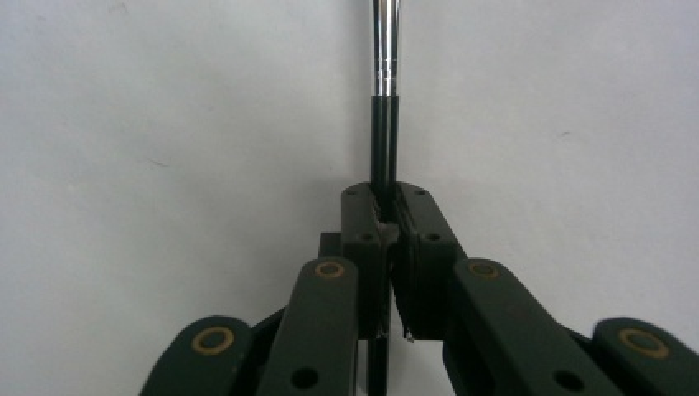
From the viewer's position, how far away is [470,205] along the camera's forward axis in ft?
0.376

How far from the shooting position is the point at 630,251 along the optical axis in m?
0.116

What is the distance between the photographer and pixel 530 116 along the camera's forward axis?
109 millimetres

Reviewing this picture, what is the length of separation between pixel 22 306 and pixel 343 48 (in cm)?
14.3

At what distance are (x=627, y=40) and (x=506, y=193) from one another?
0.055 m

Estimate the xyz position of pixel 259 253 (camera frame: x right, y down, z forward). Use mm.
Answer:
(-30, 19, 120)

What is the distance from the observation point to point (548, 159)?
0.111 m

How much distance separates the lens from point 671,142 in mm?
109

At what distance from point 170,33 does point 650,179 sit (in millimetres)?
155

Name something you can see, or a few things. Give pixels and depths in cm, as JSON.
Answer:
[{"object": "black pen", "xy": [383, 106], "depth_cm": 9.0}]

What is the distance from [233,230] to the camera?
0.390 ft

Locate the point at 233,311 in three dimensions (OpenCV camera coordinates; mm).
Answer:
(-40, 39, 124)

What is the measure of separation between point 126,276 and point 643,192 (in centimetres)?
17.3

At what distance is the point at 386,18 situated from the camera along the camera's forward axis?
0.083 m

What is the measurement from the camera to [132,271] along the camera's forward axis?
4.84 inches
